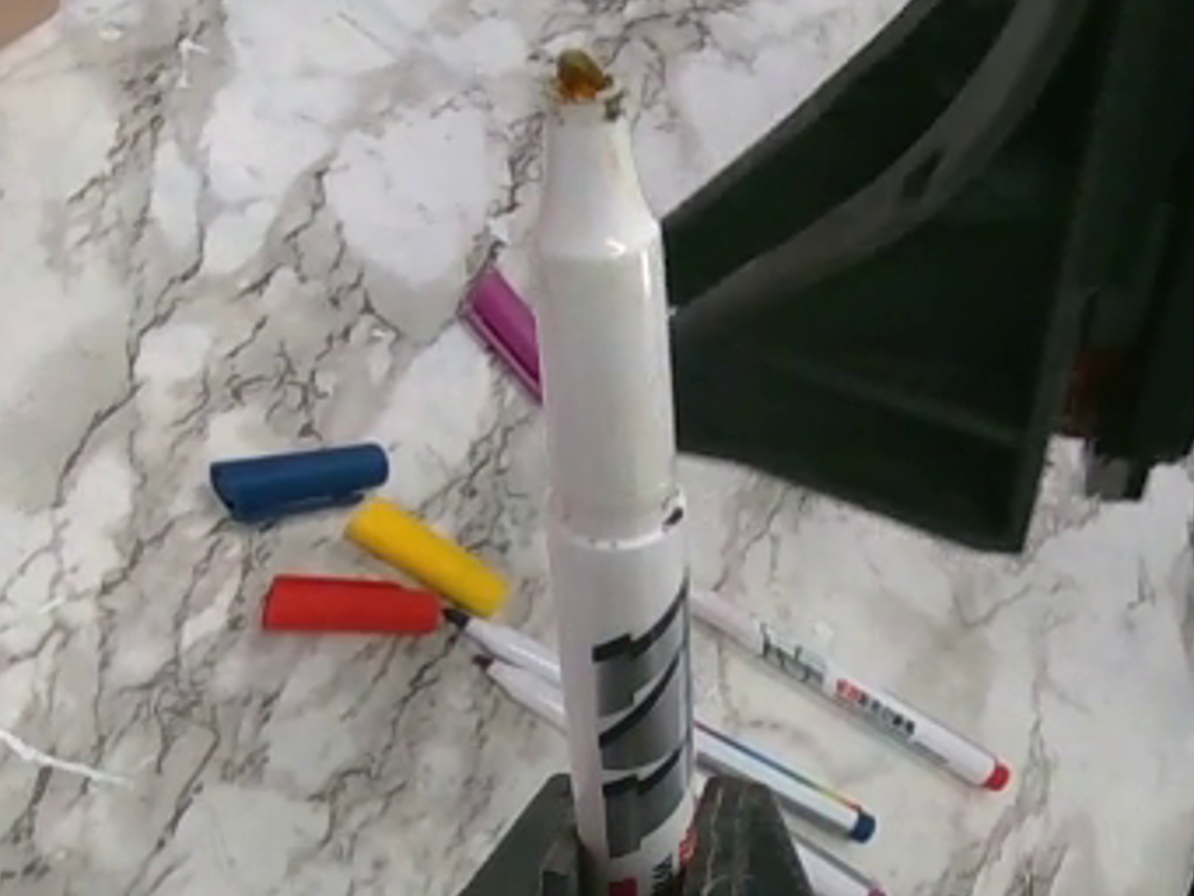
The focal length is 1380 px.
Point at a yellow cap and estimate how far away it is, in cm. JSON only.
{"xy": [383, 526], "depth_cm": 33.0}
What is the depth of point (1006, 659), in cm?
45.0
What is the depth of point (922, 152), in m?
0.199
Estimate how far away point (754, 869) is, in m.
0.114
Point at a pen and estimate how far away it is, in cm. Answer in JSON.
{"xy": [604, 327], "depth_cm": 8.8}
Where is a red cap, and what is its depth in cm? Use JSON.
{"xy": [299, 603], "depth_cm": 31.2}
